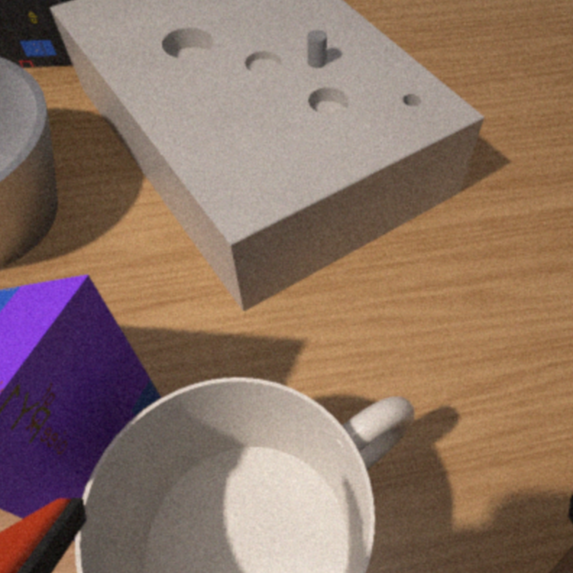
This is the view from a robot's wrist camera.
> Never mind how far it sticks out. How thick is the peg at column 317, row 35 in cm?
0.9 cm
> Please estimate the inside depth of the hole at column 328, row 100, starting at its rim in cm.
0.8 cm
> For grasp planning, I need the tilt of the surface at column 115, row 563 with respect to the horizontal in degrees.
87 deg
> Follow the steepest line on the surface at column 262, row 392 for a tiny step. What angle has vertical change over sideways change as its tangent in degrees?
88 deg
